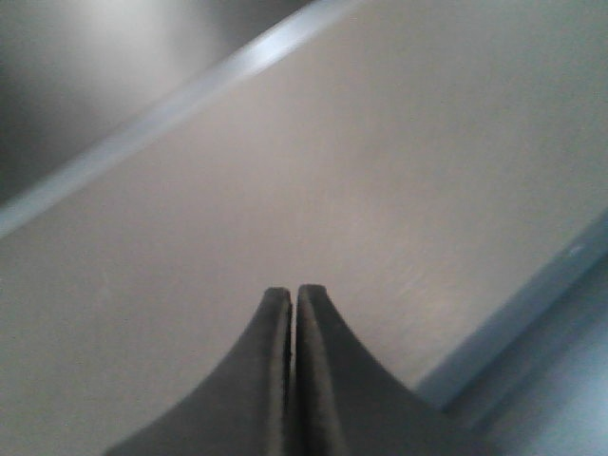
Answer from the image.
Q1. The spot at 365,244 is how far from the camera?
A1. 298 mm.

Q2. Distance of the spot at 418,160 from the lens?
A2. 322 mm.

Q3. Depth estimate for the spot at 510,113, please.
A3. 329 mm.

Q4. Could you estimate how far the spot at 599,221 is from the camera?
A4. 284 mm.

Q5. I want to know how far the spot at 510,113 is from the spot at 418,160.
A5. 74 mm.

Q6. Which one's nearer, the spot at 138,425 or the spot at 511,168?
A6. The spot at 138,425.

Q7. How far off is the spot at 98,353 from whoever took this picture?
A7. 290 mm.

